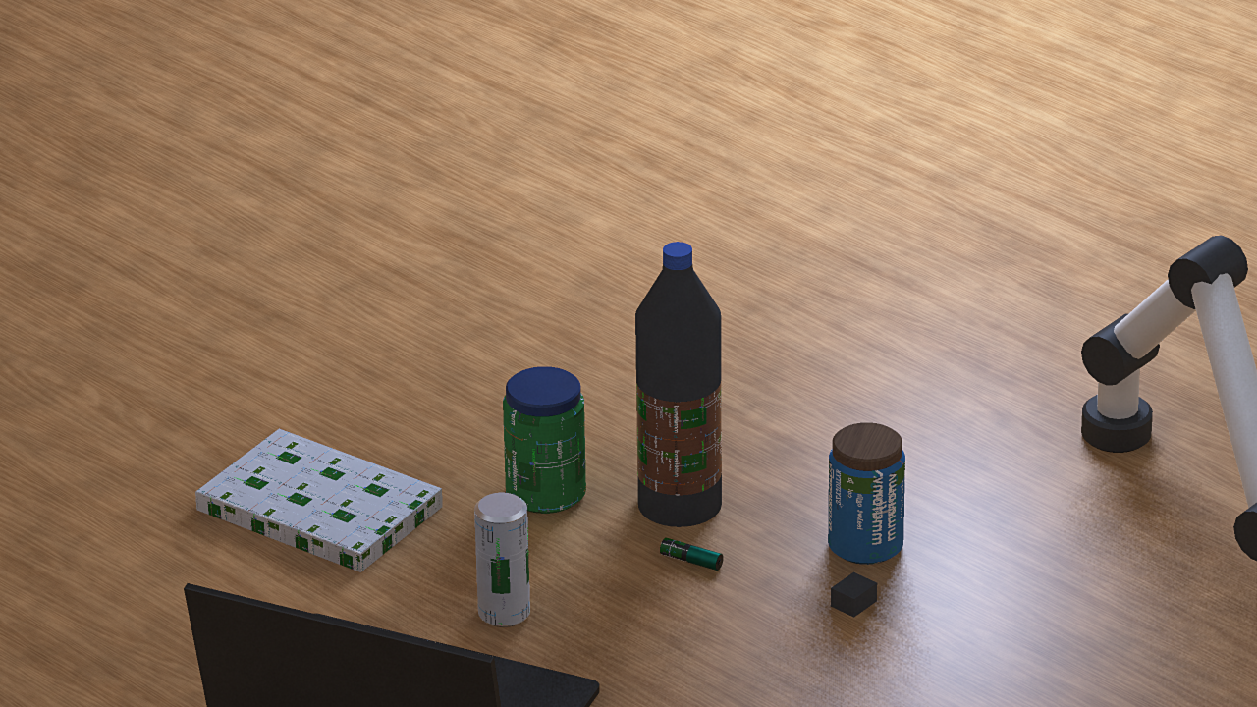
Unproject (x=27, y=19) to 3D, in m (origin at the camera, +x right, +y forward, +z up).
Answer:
(-0.748, 6.001, 0.416)

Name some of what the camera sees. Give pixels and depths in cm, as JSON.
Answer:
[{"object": "bottle", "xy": [679, 396], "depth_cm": 494.1}, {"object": "jar", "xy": [866, 493], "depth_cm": 491.0}]

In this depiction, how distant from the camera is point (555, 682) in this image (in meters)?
4.775

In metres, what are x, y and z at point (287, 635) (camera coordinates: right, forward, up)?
(-0.324, 4.572, -0.268)

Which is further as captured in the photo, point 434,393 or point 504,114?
point 504,114

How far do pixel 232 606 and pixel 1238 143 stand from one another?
1.642m

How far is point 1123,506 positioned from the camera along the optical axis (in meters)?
5.049

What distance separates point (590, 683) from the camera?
4.772 metres

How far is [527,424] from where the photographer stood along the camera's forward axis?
498.9cm

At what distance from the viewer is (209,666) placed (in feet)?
15.256

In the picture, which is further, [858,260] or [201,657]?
[858,260]

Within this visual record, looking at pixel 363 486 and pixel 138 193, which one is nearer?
pixel 363 486

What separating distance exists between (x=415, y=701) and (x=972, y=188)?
1.323 meters

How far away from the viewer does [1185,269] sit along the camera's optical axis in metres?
4.951

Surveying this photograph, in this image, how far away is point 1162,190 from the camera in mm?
5604

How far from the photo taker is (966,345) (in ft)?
17.464

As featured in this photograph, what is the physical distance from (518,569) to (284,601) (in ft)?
0.840

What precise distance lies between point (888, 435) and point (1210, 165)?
2.914 ft
